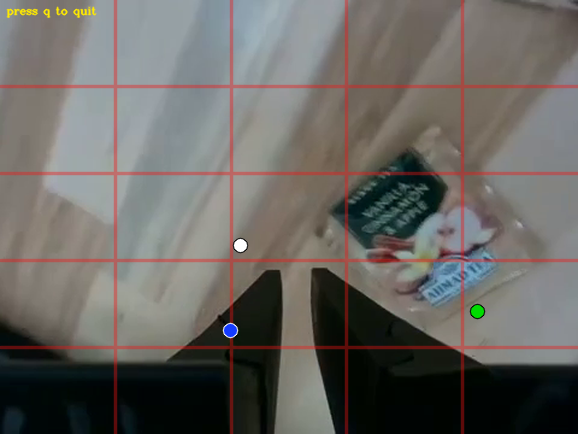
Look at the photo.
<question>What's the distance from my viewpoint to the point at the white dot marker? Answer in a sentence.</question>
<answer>Relative to the camera, the point at the white dot marker sits at a depth of 7 inches.</answer>
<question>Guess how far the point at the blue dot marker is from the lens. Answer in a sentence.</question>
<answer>The camera's distance to the point at the blue dot marker comes out to 3 inches.</answer>
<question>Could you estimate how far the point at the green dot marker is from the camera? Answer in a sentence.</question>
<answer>The point at the green dot marker lies at roughly 7 inches from the camera.</answer>
